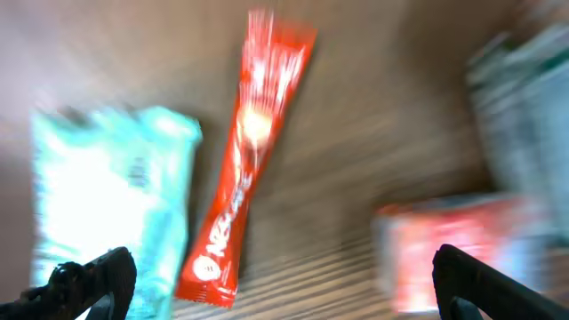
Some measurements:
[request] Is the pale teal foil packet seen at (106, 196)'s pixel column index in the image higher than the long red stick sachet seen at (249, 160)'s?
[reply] no
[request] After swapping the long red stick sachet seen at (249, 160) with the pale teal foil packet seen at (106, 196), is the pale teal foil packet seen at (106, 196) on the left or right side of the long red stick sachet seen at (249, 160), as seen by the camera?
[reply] right
